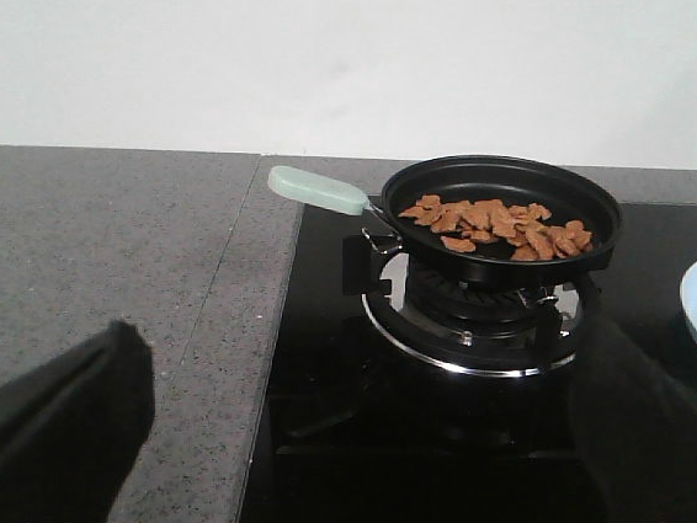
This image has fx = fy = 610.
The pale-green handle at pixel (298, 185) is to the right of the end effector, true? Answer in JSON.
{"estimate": false}
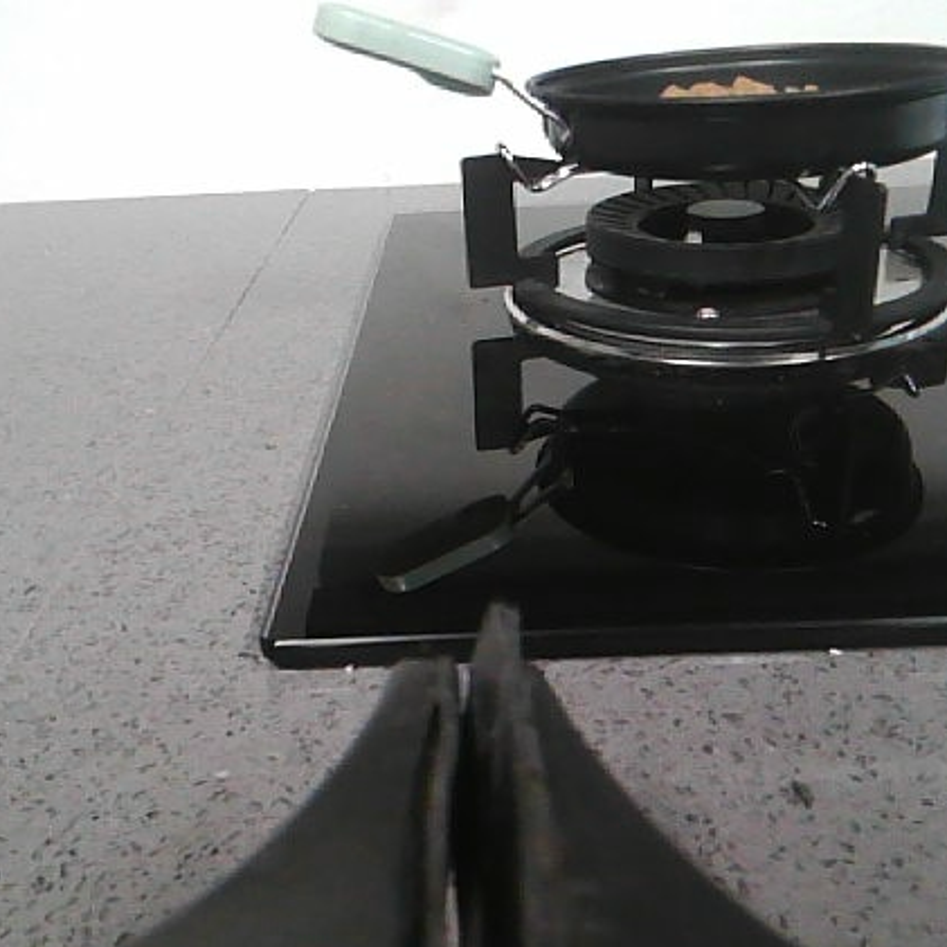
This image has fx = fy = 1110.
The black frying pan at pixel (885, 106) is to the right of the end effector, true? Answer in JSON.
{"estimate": true}
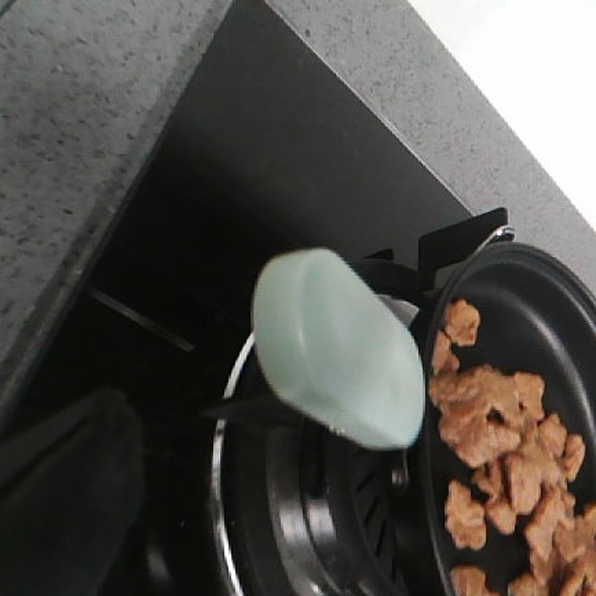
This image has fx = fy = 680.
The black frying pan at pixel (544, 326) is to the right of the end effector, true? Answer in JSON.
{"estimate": true}
